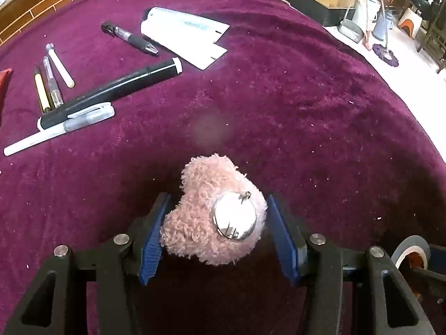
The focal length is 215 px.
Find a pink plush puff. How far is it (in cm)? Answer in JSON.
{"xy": [213, 215], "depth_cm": 9.5}
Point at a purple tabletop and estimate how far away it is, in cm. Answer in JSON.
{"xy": [305, 103], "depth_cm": 16.4}
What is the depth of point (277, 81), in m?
0.176
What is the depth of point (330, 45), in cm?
19.6
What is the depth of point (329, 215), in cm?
11.9
